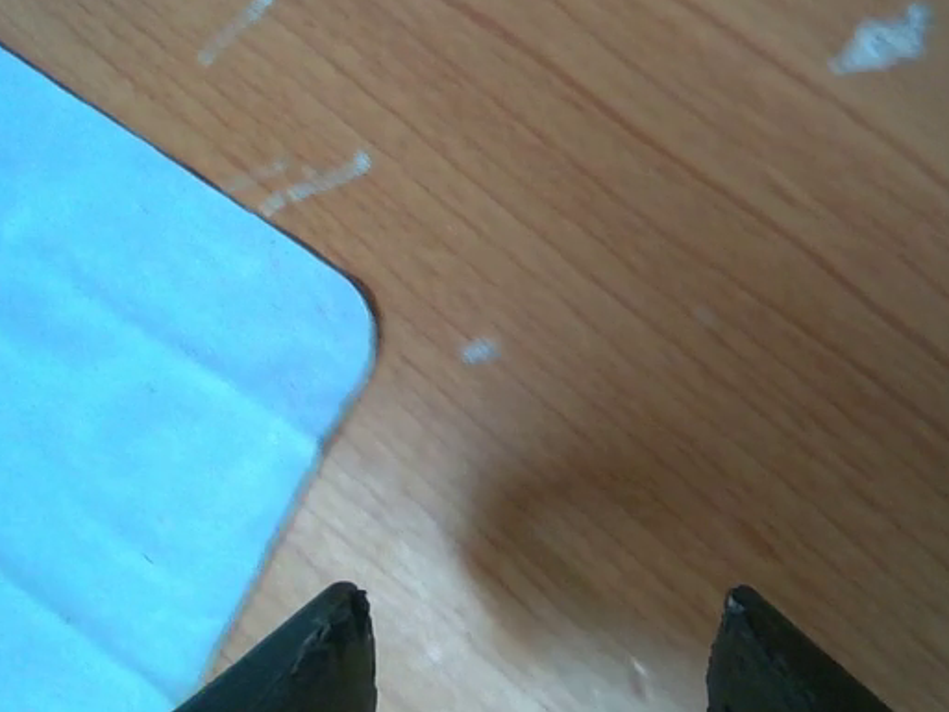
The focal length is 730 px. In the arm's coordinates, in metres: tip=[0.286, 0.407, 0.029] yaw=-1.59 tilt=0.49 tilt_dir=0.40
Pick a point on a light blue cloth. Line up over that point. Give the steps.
Light blue cloth: at (154, 359)
Spot straight below the gripper: (564, 572)
Error right in the image: about -0.071 m
Error up in the image: about 0.034 m
Image right, in the arm's axes = (cos(yaw), sin(yaw)) = (cos(-1.59), sin(-1.59)) = (-0.019, -1.000)
Image up, in the arm's axes = (-sin(yaw), cos(yaw)) = (1.000, -0.019)
Move = error right * image right + error up * image up = -0.071 * (-0.019, -1.000) + 0.034 * (1.000, -0.019) = (0.035, 0.070) m
New position = tip + move = (0.286, 0.407) + (0.035, 0.070) = (0.321, 0.477) m
Length of the move = sqrt(0.035^2 + 0.070^2) = 0.078 m
Lined up to begin with (within 0.02 m)? 0.078 >= 0.02, so no
